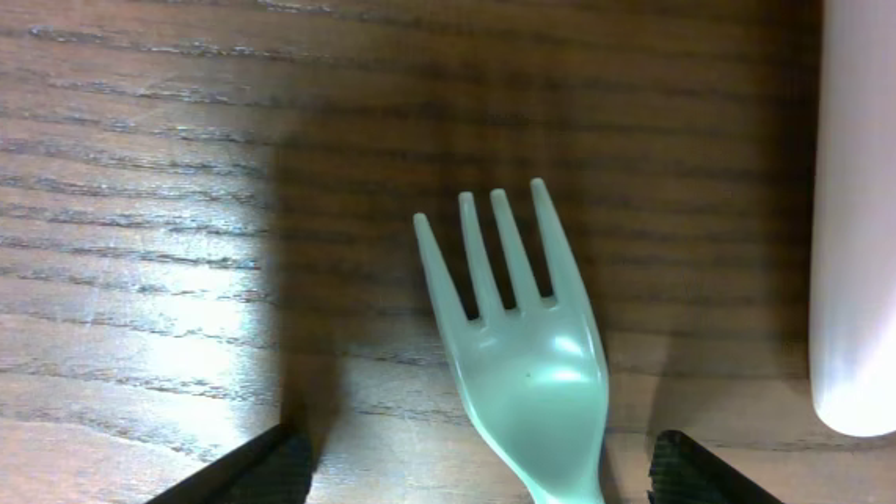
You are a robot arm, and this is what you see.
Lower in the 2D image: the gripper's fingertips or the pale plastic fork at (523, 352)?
the gripper's fingertips
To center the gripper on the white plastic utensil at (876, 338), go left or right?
right
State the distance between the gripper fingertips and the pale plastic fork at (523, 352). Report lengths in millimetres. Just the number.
27
